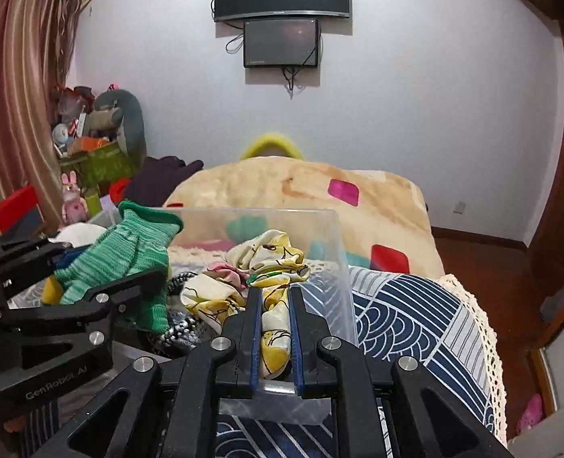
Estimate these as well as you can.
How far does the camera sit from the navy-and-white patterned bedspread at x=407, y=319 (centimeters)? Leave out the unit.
16.8
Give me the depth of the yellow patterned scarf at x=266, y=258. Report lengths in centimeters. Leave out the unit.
13.2
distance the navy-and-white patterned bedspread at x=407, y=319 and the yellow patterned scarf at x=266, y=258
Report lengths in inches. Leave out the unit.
4.9
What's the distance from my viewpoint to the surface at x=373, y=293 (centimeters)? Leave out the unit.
20.4
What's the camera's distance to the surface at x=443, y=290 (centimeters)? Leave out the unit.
20.4
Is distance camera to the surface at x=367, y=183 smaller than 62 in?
yes
